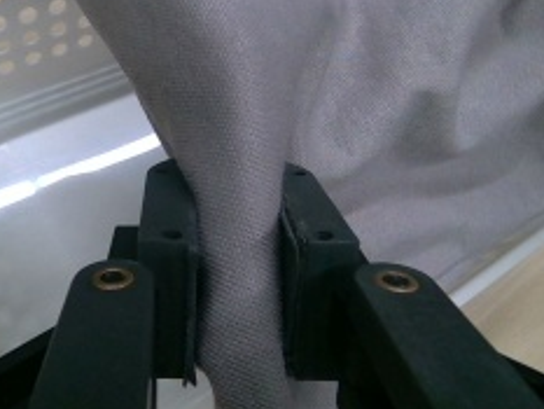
Operator: does the spot at x=241, y=141 sit closer to the lens than the spot at x=89, y=122 does
Robot: Yes.
Operator: Work out how far the spot at x=374, y=281 is from the camera's viewpoint. Roughly is fine.
Robot: 8 centimetres.
Operator: Compute the depth of the spot at x=300, y=239 in camera coordinates. Roughly is fine.
Robot: 8 centimetres.
Operator: So how far away from us is the spot at x=145, y=234 in this picture? Roughly is fine.
Robot: 8 centimetres.
Operator: For this image, determine the depth of the spot at x=29, y=384. Roughly is fine.
Robot: 6 centimetres.
Operator: Estimate the camera's range to the spot at x=218, y=377. Roughly is fine.
Robot: 9 centimetres.
